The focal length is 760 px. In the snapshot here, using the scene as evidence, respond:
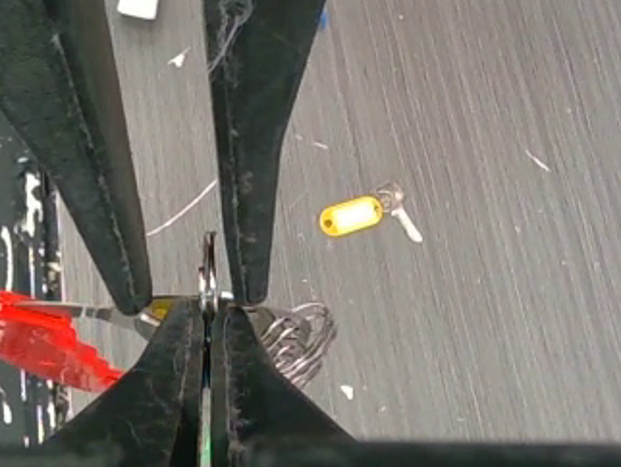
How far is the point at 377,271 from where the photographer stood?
1.854ft

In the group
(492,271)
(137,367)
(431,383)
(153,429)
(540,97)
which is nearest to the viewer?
(153,429)

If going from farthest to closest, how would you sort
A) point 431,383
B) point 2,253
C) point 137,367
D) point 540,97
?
point 540,97 → point 431,383 → point 2,253 → point 137,367

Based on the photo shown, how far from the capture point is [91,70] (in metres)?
0.11

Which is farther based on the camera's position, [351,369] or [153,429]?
[351,369]

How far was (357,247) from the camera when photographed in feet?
1.86

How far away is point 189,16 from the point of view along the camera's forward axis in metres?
0.59

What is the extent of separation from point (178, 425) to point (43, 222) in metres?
0.47

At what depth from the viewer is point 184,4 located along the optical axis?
1.955 feet

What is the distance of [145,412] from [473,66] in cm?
58.7

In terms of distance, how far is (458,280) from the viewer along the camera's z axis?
57.7 centimetres

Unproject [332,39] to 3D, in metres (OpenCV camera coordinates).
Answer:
(0.017, -0.156, 0.614)

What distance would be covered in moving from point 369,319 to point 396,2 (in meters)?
0.27

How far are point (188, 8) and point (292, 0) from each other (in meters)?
0.53

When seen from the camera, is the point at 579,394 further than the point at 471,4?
No

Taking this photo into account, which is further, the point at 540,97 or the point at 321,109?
the point at 540,97

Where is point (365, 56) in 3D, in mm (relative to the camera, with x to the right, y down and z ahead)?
(43, -142, 616)

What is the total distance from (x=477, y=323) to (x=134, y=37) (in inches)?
13.29

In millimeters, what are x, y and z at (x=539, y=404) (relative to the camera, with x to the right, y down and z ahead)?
(161, 122, 562)

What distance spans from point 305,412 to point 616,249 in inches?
22.47

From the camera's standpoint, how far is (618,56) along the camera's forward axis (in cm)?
66.5

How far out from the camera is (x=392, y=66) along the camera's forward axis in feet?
2.03

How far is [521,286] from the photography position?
586mm
